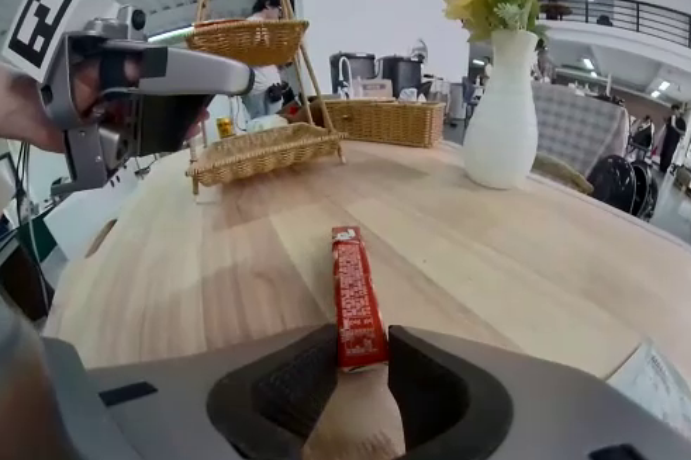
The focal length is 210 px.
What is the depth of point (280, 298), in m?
0.136
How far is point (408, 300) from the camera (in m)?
0.133
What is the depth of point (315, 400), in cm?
7.8
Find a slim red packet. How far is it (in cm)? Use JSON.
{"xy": [355, 290], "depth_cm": 11.9}
